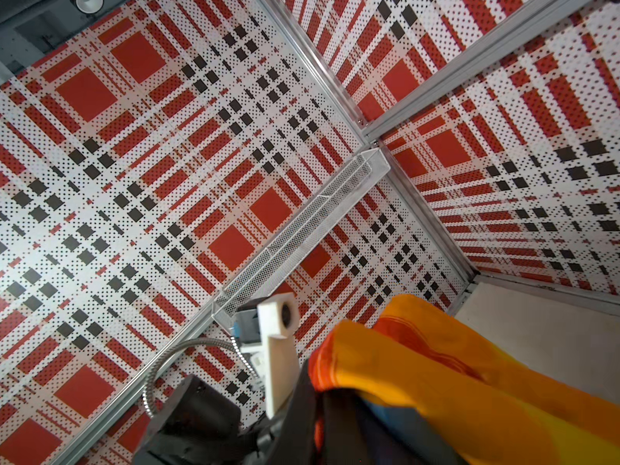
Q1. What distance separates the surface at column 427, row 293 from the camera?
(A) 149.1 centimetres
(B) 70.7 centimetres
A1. B

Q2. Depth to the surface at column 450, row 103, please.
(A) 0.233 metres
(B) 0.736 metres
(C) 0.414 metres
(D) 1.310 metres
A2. C

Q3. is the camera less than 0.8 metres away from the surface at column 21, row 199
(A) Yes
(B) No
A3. A

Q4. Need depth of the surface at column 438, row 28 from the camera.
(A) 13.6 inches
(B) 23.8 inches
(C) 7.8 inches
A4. A

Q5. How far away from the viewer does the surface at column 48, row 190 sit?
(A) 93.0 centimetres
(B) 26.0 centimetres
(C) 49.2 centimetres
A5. C

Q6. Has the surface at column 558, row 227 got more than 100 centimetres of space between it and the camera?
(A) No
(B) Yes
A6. A

